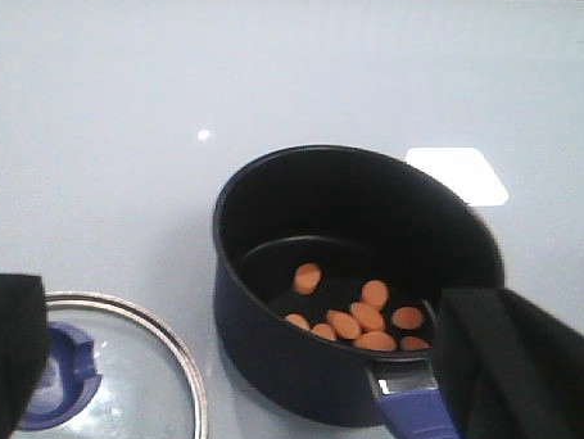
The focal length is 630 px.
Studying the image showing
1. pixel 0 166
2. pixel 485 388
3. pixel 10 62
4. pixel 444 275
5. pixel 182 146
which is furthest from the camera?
pixel 10 62

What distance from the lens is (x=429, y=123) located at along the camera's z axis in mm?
640

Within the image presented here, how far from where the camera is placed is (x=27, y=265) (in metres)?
0.427

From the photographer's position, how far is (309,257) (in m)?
0.465

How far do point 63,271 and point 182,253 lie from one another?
0.083m

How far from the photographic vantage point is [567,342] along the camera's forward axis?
8.9 centimetres

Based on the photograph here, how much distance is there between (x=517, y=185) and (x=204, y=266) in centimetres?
30.6

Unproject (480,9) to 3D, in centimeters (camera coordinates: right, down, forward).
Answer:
(25.8, -28.8, 86.9)

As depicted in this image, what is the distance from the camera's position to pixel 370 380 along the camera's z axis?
0.322 metres

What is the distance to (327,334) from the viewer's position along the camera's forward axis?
41.2 centimetres

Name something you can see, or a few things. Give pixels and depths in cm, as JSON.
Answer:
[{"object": "ham", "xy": [357, 316], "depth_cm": 42.6}, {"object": "lid", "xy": [126, 410], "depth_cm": 36.6}]

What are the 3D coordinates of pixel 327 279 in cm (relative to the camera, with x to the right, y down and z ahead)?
(2.5, 4.2, 45.3)

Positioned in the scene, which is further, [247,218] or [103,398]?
[247,218]

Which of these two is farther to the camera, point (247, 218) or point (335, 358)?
point (247, 218)

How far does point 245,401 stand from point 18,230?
20.8 cm

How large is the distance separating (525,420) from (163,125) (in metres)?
0.521

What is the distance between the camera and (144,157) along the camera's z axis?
1.740 ft

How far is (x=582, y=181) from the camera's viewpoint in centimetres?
60.4
